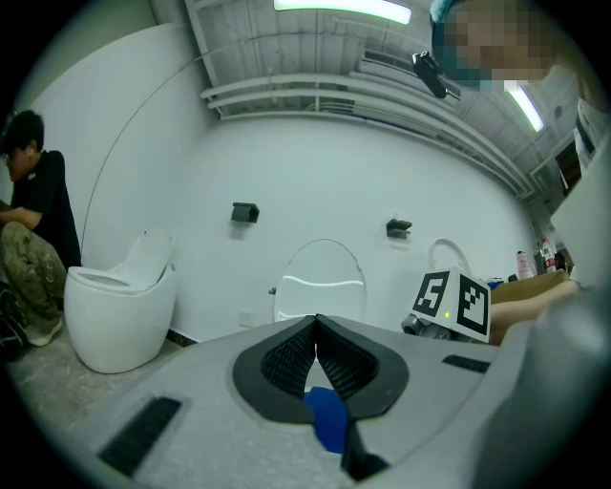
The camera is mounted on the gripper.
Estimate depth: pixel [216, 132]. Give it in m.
1.380 m.
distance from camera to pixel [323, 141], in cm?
127.3 cm.
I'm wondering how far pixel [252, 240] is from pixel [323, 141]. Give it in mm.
1181 mm.
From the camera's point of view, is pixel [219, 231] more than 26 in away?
Yes.
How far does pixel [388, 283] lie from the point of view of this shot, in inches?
34.0 in.
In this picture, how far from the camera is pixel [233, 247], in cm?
91.9 cm.
